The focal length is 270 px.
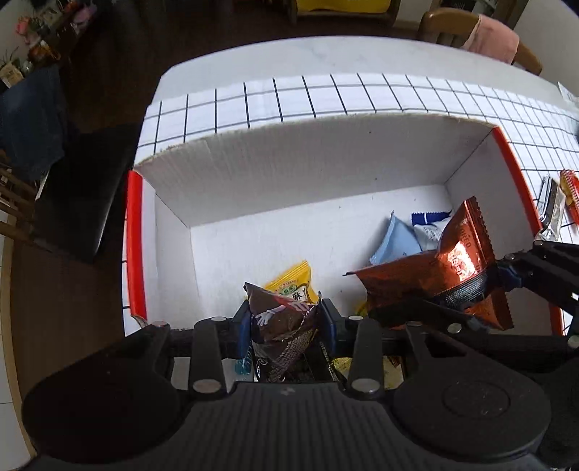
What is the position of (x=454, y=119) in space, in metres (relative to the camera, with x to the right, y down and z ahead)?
(0.123, -0.089, 0.156)

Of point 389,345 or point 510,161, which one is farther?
point 510,161

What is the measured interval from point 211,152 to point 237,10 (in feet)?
7.362

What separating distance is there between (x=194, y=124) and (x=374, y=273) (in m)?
0.261

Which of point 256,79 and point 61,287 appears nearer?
point 256,79

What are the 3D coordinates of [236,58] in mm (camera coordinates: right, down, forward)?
(-74, -266, 327)

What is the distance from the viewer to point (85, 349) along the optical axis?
0.895m

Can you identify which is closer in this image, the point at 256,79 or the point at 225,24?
the point at 256,79

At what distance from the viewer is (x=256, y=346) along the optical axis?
12.6cm

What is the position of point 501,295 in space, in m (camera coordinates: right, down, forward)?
(0.129, 0.033, 0.123)

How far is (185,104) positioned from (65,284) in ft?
3.985

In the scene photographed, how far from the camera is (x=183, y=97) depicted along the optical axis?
30.5 centimetres

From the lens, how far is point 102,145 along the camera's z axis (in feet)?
2.172

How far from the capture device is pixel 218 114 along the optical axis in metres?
0.292

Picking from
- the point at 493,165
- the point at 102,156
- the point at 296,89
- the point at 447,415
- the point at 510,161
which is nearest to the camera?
the point at 447,415

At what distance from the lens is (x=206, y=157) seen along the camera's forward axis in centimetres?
16.5

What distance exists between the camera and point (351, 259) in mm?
238

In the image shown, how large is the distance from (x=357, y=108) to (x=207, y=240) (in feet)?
0.748

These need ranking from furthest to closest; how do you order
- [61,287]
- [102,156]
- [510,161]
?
[61,287], [102,156], [510,161]

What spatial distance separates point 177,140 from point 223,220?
12.4 cm

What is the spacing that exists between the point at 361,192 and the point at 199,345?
21.3cm

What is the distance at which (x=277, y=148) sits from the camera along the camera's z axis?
6.79 inches

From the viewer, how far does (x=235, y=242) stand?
9.62 inches
